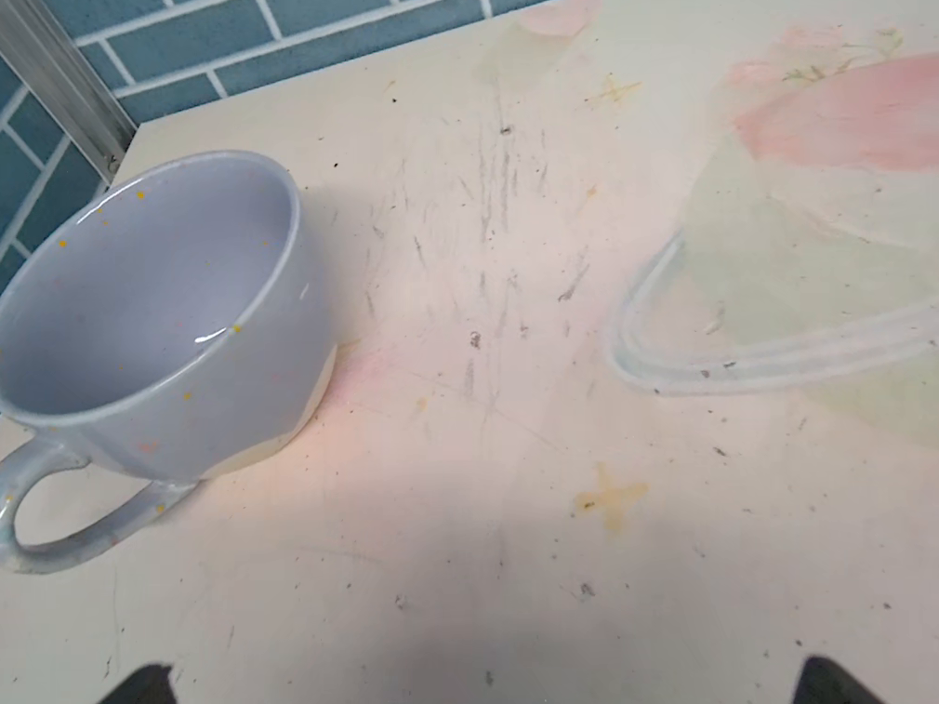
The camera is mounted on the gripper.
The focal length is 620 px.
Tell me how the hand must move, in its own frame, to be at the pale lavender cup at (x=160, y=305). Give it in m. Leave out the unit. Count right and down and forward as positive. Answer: [-0.141, 0.037, 0.176]
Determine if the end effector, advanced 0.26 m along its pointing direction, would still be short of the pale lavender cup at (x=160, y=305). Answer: no
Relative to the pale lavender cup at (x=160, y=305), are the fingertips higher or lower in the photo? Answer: lower
